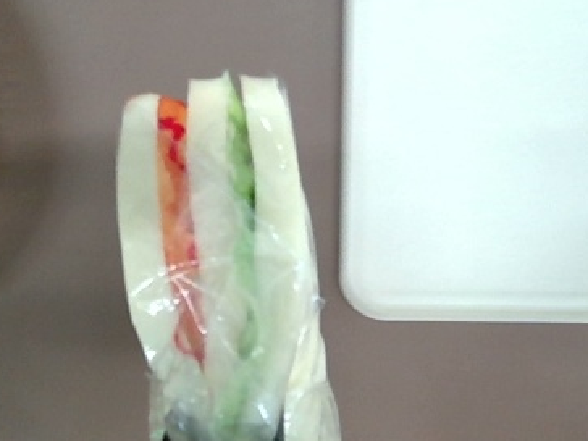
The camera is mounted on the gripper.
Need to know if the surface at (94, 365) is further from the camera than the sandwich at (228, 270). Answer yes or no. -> Yes.
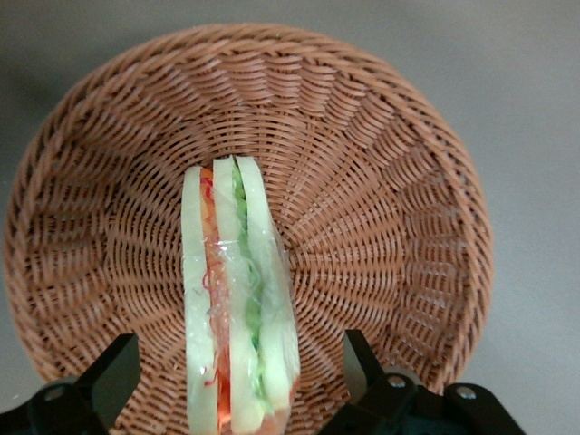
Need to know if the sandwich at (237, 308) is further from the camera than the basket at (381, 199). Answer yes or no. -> No.
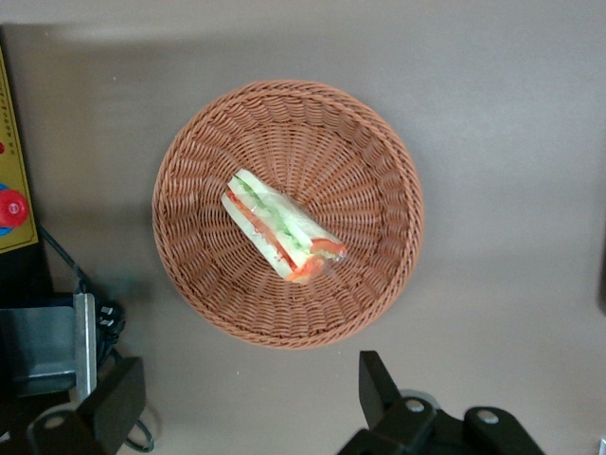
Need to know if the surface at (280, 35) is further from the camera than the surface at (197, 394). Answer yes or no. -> No.
